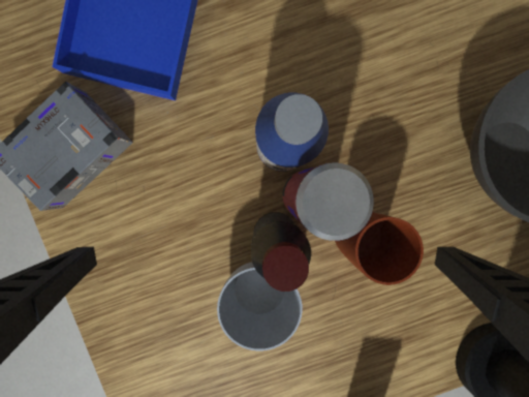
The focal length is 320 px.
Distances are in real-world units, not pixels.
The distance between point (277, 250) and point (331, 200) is 4.9 cm.
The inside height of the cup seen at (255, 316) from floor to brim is 5.5 cm.
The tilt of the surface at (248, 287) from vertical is 90 deg.
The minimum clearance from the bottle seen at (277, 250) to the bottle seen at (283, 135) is 4.4 cm.
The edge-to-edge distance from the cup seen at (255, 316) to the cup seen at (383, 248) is 5.6 cm.
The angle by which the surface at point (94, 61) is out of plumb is 90 deg.
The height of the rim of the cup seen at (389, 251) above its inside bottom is 8.0 cm.
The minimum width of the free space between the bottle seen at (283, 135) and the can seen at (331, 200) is 0.5 cm.
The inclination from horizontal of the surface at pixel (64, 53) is 87 deg.
